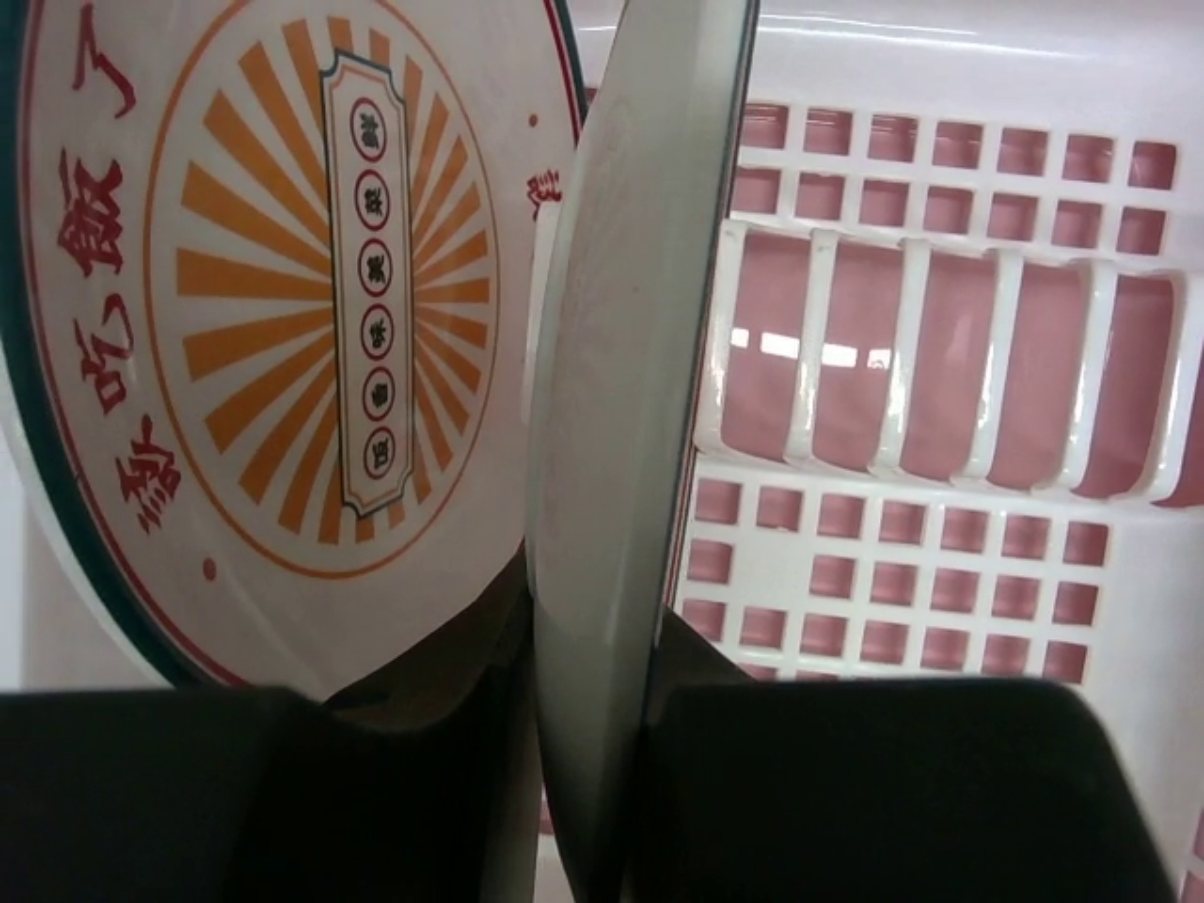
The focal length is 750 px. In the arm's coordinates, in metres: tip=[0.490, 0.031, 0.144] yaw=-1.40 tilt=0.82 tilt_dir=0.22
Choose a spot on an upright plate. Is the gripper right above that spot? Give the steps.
Upright plate: pixel (633, 377)
Going straight down, the gripper lands at: (606, 501)
Gap right in the image ≈ 0.013 m
Gap up in the image ≈ 0.031 m
Image right, in the arm's axes = (cos(yaw), sin(yaw)) = (cos(-1.40), sin(-1.40)) = (0.170, -0.985)
Image up, in the arm's axes = (-sin(yaw), cos(yaw)) = (0.985, 0.170)
Move = gap right × image right + gap up × image up = 0.013 × (0.170, -0.985) + 0.031 × (0.985, 0.170) = (0.033, -0.008) m
New position = tip + move = (0.490, 0.031) + (0.033, -0.008) = (0.523, 0.023) m
Length of the move = √(0.033² + (-0.008)²) = 0.034 m
Lined up (within 0.02 m)? 0.034 ≥ 0.02, so no
